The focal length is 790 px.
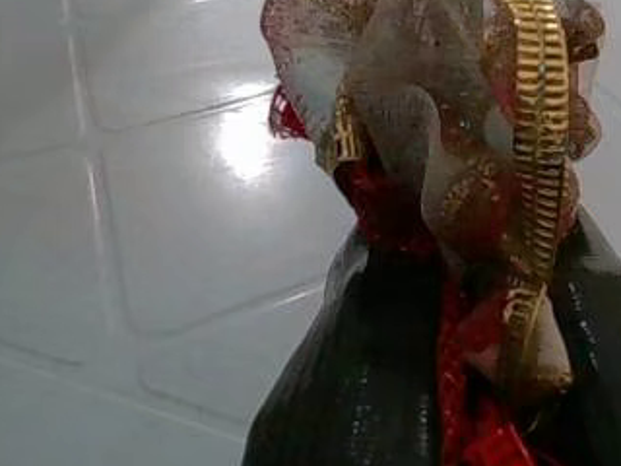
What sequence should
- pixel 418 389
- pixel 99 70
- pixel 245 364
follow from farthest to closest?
pixel 99 70, pixel 245 364, pixel 418 389

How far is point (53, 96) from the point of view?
1.094 feet

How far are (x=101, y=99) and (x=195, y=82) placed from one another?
39mm

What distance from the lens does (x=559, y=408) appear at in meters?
0.06

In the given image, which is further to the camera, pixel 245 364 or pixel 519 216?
pixel 245 364

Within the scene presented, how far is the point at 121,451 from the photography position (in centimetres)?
19.5

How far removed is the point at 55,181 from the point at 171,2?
6.44 inches

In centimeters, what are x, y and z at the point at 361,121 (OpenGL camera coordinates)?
(0.5, 1.1, -7.5)

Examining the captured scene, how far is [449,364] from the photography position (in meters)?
0.06

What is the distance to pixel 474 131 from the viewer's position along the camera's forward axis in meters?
0.07

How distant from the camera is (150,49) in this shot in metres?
0.37

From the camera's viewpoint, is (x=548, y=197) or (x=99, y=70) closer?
(x=548, y=197)

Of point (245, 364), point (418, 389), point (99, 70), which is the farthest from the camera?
point (99, 70)

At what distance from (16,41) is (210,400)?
0.791 feet

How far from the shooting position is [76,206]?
0.893 ft

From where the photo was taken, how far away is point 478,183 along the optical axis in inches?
2.57

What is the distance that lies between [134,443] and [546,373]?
153mm

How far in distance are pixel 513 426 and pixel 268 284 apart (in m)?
0.18

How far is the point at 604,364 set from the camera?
0.06m

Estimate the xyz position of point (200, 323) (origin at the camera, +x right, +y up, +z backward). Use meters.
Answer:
(-0.030, -0.025, -0.227)

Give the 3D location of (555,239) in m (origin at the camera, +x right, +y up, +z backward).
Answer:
(0.021, -0.001, -0.065)

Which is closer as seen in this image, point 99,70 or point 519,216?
point 519,216

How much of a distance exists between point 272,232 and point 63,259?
0.06m
